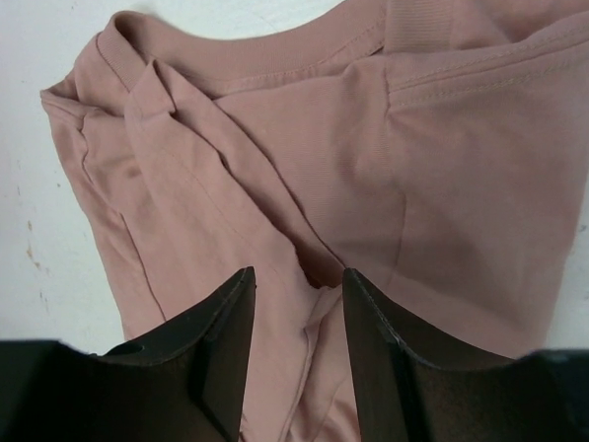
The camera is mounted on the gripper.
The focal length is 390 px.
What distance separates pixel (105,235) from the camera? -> That's 26.6 centimetres.
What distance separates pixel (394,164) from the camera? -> That's 14.6 centimetres.
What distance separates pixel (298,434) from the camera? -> That's 20.1 centimetres.
